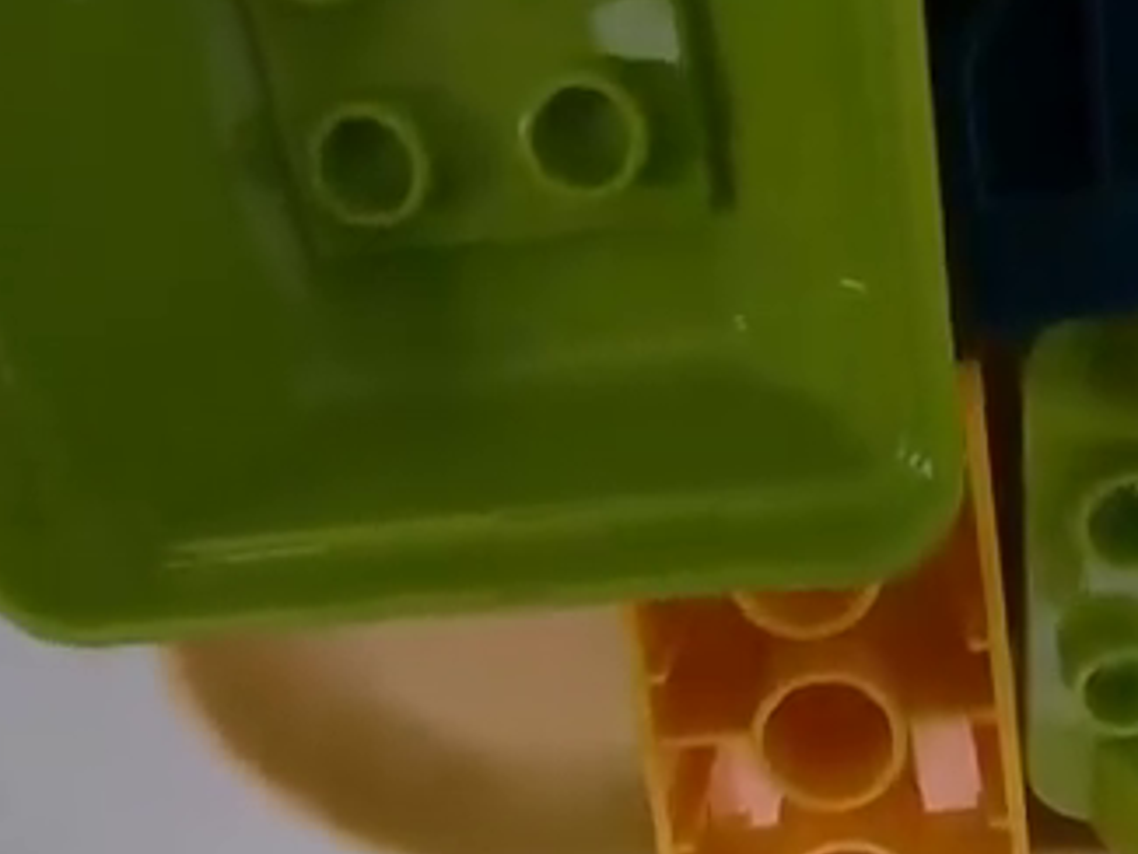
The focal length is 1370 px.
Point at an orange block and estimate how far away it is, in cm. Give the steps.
Pixel: (835, 778)
Edge pixels: (644, 748), (1014, 714)
Size in pixels = √((1014 - 644)² + (748 - 714)²) = 372 px
True size ≈ 3.2 cm
Distance = focal length · true size / size in pixels = 1370 · 3.2 / 372 = 11.8 cm
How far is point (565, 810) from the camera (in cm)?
14.9
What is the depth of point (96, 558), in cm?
9.1
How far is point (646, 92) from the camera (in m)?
0.098
